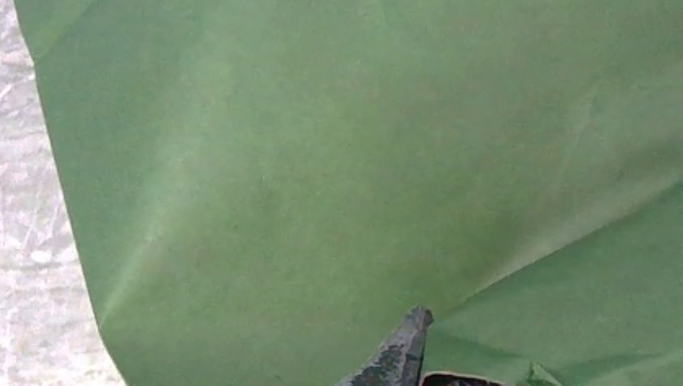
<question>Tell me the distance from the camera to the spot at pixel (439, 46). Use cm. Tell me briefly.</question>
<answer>It's roughly 19.1 centimetres from the lens.</answer>
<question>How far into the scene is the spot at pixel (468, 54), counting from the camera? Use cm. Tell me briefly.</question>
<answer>The depth is 18.7 centimetres.</answer>
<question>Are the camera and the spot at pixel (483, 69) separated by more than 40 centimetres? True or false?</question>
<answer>false</answer>
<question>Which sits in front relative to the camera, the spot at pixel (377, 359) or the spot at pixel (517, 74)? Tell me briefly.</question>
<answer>the spot at pixel (377, 359)</answer>
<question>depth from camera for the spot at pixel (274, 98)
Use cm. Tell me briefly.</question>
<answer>Roughly 20.2 centimetres.</answer>
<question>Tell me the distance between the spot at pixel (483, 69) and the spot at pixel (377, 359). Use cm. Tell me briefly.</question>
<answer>Somewhere around 9.8 centimetres.</answer>
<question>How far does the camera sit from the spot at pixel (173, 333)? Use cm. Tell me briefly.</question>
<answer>About 19.8 centimetres.</answer>
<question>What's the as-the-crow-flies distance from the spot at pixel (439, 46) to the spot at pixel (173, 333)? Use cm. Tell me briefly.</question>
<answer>Straight line: 10.5 centimetres.</answer>
